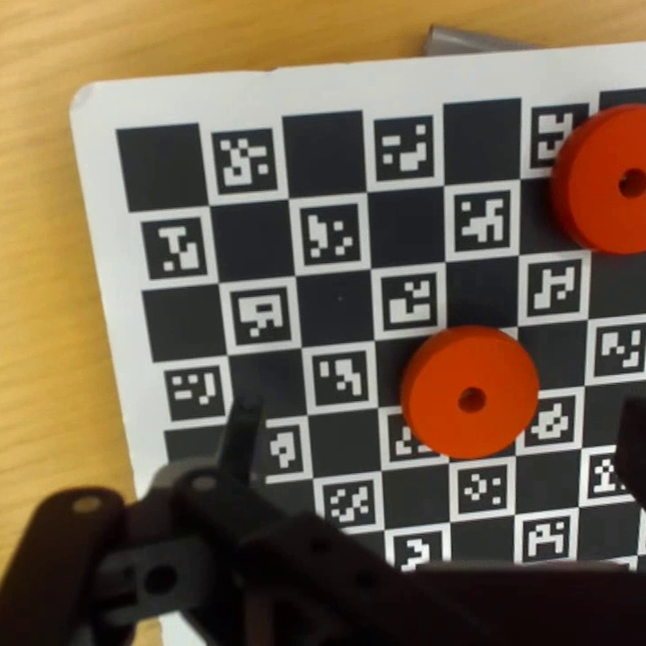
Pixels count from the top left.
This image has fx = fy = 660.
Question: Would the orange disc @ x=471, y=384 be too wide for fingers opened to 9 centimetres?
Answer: no

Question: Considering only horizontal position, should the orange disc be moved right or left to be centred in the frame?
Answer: left

